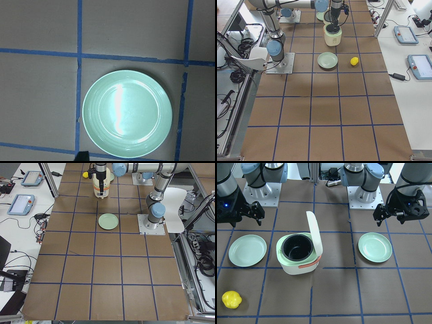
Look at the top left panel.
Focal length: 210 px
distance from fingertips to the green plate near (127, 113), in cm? 32.3
